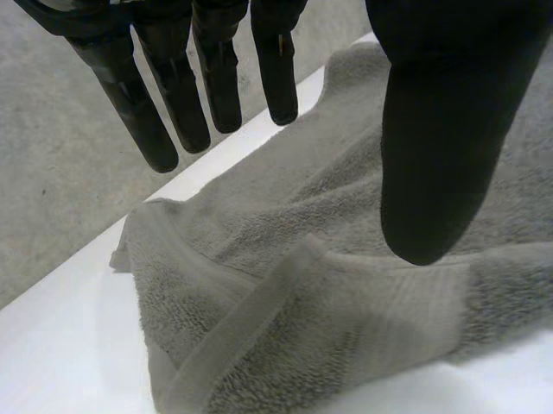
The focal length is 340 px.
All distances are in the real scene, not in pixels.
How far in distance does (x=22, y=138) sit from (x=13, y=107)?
4.4 cm

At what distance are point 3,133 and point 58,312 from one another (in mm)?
282

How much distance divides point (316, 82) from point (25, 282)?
648mm

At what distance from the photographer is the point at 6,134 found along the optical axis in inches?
18.70

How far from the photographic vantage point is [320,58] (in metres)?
0.839

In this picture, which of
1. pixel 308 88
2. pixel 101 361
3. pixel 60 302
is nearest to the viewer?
pixel 101 361

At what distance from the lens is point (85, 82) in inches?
20.82

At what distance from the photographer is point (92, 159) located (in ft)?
1.790

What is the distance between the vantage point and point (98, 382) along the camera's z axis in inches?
9.43

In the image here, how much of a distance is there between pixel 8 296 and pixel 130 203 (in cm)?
21.8

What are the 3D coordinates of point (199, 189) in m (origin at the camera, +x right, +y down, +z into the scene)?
(-0.116, -0.031, 0.503)

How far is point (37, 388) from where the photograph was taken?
0.271 m

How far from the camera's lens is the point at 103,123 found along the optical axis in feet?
1.805

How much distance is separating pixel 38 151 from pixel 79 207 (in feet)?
0.329

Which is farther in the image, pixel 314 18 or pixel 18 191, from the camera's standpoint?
pixel 314 18

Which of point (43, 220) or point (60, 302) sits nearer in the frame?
point (60, 302)

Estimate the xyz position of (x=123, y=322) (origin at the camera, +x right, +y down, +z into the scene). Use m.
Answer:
(-0.134, 0.098, 0.293)

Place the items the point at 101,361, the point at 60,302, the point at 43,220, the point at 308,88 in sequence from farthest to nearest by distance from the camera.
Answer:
the point at 308,88, the point at 43,220, the point at 60,302, the point at 101,361

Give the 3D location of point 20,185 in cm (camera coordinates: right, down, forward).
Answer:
(-37.4, -3.5, 48.9)

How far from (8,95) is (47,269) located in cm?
25.9

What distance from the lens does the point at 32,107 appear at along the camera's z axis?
0.491 metres

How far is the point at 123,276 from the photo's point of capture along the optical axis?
14.61 inches
